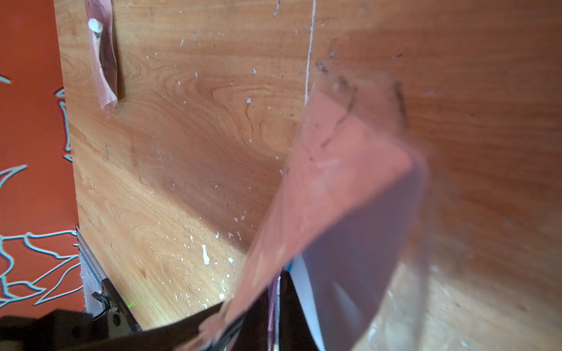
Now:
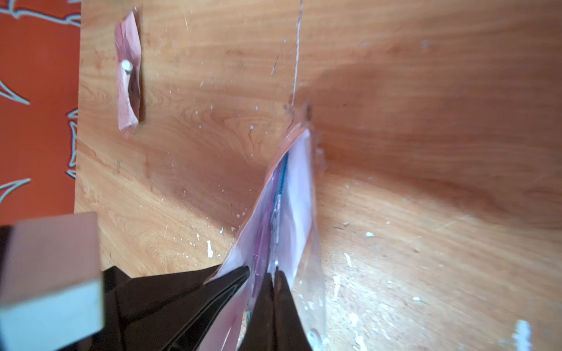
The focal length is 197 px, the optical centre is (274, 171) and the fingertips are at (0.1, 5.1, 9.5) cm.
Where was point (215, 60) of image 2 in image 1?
[197, 5]
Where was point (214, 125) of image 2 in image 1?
[201, 99]
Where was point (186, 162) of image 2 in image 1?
[173, 149]
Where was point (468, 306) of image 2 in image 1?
out of view
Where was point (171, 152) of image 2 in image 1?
[156, 136]
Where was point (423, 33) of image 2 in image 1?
out of view
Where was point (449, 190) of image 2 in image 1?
out of view
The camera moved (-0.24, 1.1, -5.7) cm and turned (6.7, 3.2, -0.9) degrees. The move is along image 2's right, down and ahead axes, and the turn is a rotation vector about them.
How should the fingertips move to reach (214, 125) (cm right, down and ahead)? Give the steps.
In image 1: (201, 99)
Lens distortion: small
Corrected for the turn = (201, 99) rotated by (-6.7, -3.2, 0.9) degrees = (192, 122)
Shift in x = 192 - 214 = -22 px
Pixels from centre = 192 - 274 = -82 px
Depth = (focal length · move right - pixels from centre · move ahead) / shift = (197 · (-0.24) - (-82) · (-5.7)) / (-22) = (-47.28 - 467.4) / (-22) = -514.68 / (-22) = 23.4 cm
Right of the camera ≈ -7.2 cm
Down from the camera ≈ -5.1 cm
From the fingertips = (right, down, depth) - fingertips = (-7.2, -5.1, 23.4) - (0.1, 5.1, 9.5) = (-7.3, -10.2, 13.9) cm
Would closing now pinch that exact spot? no
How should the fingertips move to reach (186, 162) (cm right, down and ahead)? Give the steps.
In image 1: (173, 149)
Lens distortion: small
Corrected for the turn = (173, 149) rotated by (-6.7, -3.2, 0.9) degrees = (160, 170)
Shift in x = 160 - 186 = -26 px
Pixels from centre = 160 - 274 = -114 px
Depth = (focal length · move right - pixels from centre · move ahead) / shift = (197 · (-0.24) - (-114) · (-5.7)) / (-26) = (-47.28 - 649.8) / (-26) = -697.08 / (-26) = 26.8 cm
Right of the camera = (x - centre x) · depth / focal length = (186 - 274) · 26.8 / 197 = -12.0 cm
Down from the camera = (y - centre y) · depth / focal length = (162 - 171) · 26.8 / 197 = -1.2 cm
From the fingertips = (right, down, depth) - fingertips = (-12.0, -1.2, 26.8) - (0.1, 5.1, 9.5) = (-12.1, -6.3, 17.3) cm
Would closing now pinch that exact spot? no
